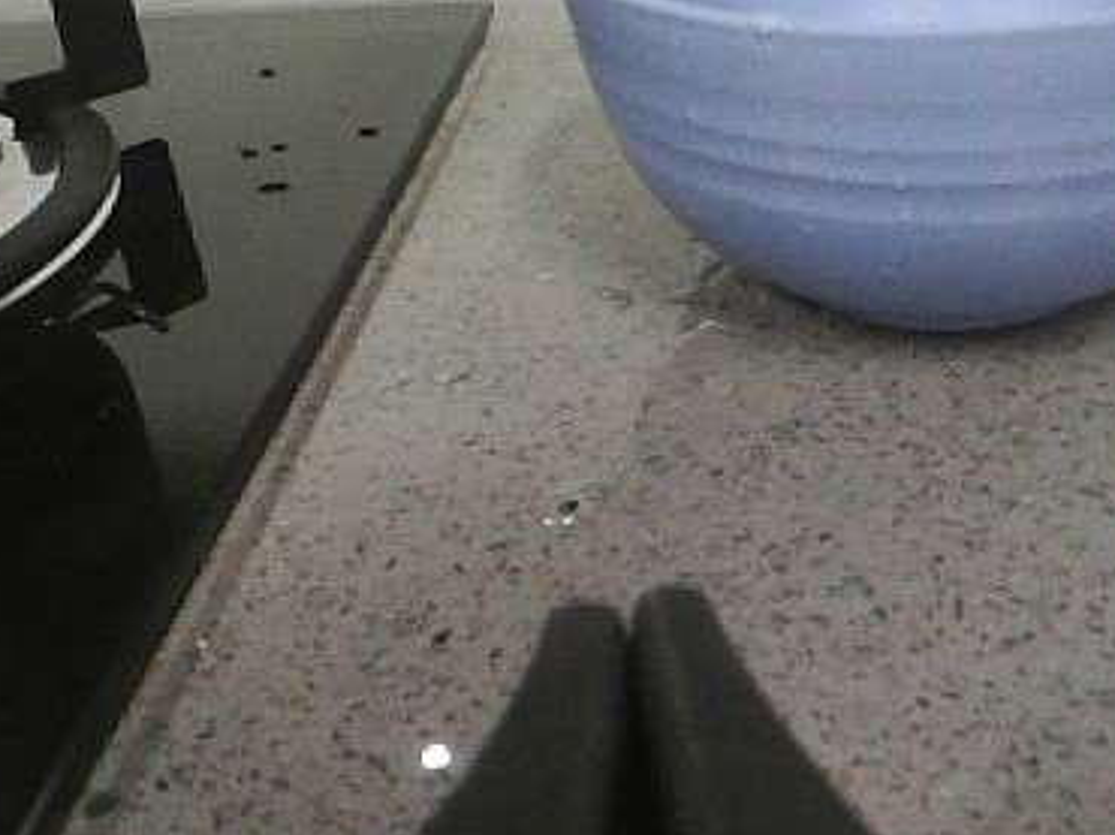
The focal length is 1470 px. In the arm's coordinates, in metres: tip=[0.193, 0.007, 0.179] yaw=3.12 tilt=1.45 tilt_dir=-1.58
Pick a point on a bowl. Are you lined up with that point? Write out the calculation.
Bowl: pixel (950, 70)
Spot straight below the gripper: below the image
Offset right in the image ≈ 0.048 m
Offset up in the image ≈ 0.116 m
Image right, in the arm's axes = (cos(yaw), sin(yaw)) = (cos(3.12), sin(3.12)) = (-1.000, 0.022)
Image up, in the arm's axes = (-sin(yaw), cos(yaw)) = (-0.022, -1.000)
Move = offset right · image right + offset up · image up = 0.048 · (-1.000, 0.022) + 0.116 · (-0.022, -1.000) = (-0.051, -0.115) m
Target = tip + move = (0.193, 0.007) + (-0.051, -0.115) = (0.142, -0.108) m
Distance to move = √((-0.051)² + (-0.115)²) = 0.126 m
Lined up (within 0.02 m)? 0.126 ≥ 0.02, so no
